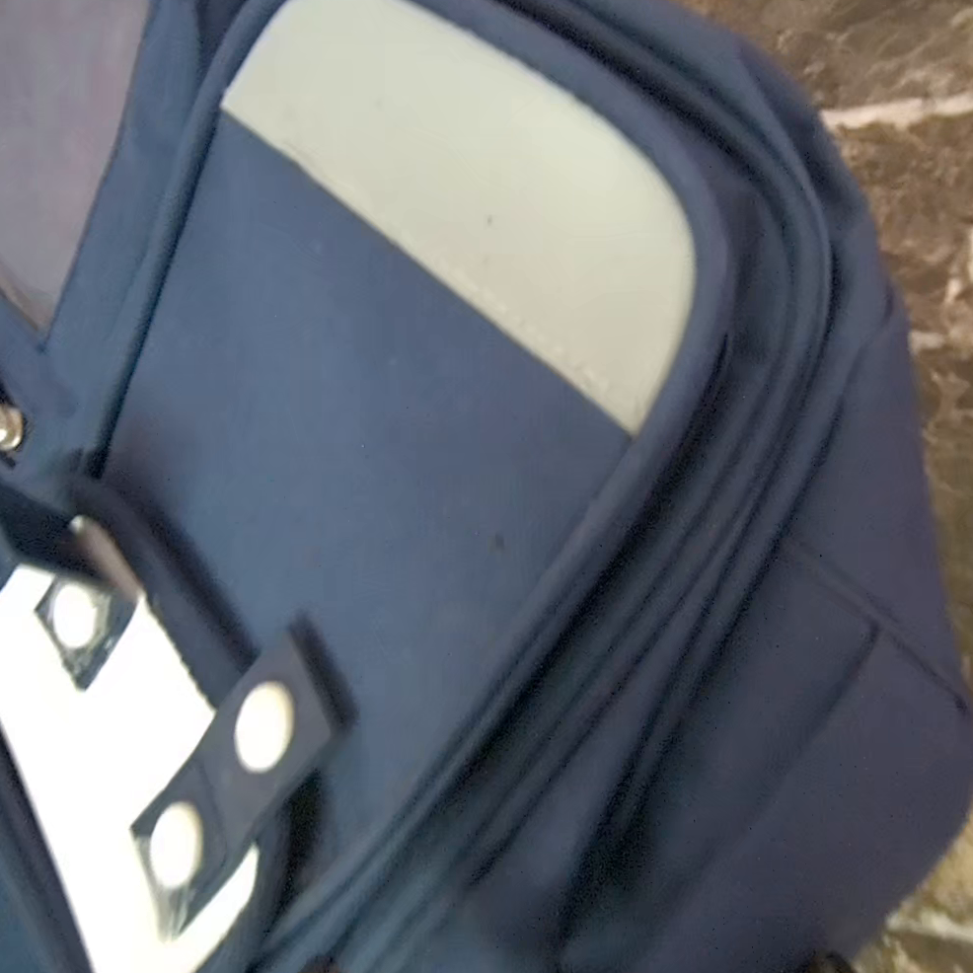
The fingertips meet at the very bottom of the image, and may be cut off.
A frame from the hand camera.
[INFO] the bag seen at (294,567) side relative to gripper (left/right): left
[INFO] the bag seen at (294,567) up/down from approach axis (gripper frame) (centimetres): up 2.9
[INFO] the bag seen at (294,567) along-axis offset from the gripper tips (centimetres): 5.3
